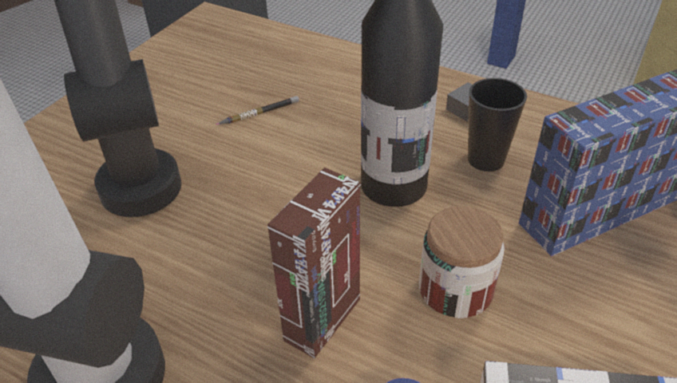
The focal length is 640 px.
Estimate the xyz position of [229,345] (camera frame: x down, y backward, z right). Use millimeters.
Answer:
(162, -674, -114)

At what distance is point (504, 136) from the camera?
0.817 m

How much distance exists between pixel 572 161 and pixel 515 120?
15.3 centimetres

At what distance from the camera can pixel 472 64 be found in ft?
8.927

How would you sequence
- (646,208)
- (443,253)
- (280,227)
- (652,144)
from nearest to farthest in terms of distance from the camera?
1. (280,227)
2. (443,253)
3. (652,144)
4. (646,208)

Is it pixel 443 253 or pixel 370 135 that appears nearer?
pixel 443 253

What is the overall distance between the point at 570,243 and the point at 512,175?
0.455 ft

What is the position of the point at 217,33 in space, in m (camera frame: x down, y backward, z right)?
(-0.281, -1.150, -0.216)

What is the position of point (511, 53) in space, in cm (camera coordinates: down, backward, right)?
(-57.2, -266.3, 71.4)

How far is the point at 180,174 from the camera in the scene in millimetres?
874

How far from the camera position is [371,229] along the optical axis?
2.599 ft

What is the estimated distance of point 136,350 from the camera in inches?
24.87

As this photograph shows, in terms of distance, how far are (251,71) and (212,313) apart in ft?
1.588

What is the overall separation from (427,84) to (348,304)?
25.4 centimetres

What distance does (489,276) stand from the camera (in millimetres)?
650

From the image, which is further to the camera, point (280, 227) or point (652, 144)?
point (652, 144)

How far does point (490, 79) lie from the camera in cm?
83.3

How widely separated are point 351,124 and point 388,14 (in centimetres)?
30.3

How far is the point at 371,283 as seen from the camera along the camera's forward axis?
73.1 cm

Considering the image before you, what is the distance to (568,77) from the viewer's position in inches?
103.62

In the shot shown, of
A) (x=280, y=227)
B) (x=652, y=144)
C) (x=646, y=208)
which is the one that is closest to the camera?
(x=280, y=227)

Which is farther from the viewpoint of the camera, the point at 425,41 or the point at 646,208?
the point at 646,208

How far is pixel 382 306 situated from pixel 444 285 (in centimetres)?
8.3
